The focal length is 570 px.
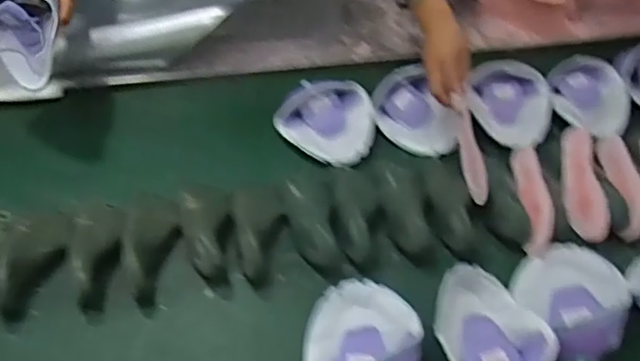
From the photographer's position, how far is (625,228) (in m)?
0.90

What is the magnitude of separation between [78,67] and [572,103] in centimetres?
94.7

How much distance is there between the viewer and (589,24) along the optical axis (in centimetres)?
127.4

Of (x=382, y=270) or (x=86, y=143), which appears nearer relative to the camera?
(x=382, y=270)

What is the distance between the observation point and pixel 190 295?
82.8 cm

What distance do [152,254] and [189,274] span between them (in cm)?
6.1

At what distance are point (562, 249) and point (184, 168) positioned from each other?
0.66 metres

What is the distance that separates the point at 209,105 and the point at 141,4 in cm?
34.7

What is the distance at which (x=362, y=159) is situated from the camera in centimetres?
98.0

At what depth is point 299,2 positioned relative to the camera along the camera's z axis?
44.76 inches

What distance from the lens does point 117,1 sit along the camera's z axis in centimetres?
128.1

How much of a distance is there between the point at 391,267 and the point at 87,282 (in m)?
0.44

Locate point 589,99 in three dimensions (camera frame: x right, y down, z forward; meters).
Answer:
(0.511, -0.153, 1.076)

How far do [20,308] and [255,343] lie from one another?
1.088 feet

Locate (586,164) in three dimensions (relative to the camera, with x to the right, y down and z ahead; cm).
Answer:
(43.6, -2.6, 93.1)

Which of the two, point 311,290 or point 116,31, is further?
point 116,31

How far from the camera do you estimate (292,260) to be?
0.86 metres

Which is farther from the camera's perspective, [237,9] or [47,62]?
[237,9]

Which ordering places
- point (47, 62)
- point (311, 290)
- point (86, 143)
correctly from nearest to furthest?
point (311, 290) < point (47, 62) < point (86, 143)

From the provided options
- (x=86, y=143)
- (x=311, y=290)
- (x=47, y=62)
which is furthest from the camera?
(x=86, y=143)

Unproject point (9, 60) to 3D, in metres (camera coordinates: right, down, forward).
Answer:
(-0.524, -0.202, 0.961)

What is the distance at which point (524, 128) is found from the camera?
103.1 cm

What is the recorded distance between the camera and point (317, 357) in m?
0.74
